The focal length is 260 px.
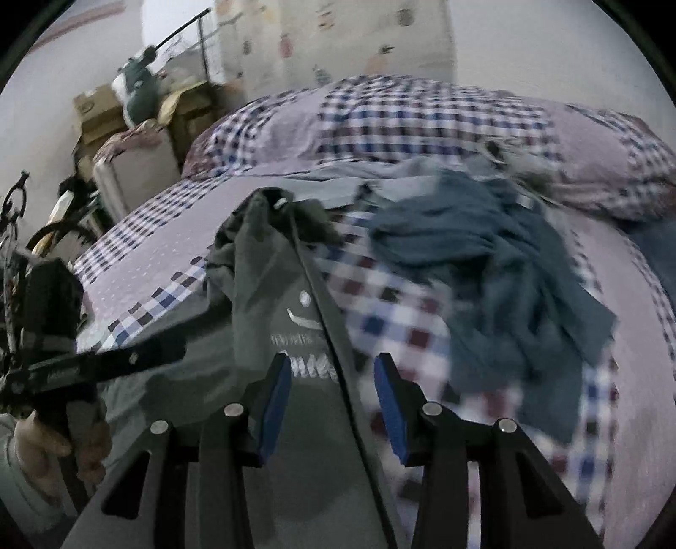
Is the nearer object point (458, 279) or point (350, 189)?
point (458, 279)

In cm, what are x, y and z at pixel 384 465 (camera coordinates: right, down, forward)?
(4.1, 14.2, 17.4)

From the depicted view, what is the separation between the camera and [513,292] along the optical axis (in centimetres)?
21.5

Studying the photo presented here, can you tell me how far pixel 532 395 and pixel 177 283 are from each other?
1.663ft

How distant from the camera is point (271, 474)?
0.16 meters

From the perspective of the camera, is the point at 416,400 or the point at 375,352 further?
the point at 375,352

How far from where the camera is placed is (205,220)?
53.1 cm

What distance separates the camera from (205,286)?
33.2cm

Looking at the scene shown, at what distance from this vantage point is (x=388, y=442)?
187 mm

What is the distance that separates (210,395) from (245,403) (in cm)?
18.3

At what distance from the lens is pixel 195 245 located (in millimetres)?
459

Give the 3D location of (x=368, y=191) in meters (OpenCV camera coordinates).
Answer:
(0.066, -0.192, 0.469)

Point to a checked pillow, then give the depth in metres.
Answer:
[423,118], 0.500 metres

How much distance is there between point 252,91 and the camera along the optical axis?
1.04 metres

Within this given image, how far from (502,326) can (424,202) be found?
0.638 feet

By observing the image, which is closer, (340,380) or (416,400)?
(416,400)

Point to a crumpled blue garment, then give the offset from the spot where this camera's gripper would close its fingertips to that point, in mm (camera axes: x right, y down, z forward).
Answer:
(499, 270), offset (168, -58, 98)

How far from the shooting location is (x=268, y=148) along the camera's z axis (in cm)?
67.5

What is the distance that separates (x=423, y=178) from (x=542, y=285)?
1.000 ft
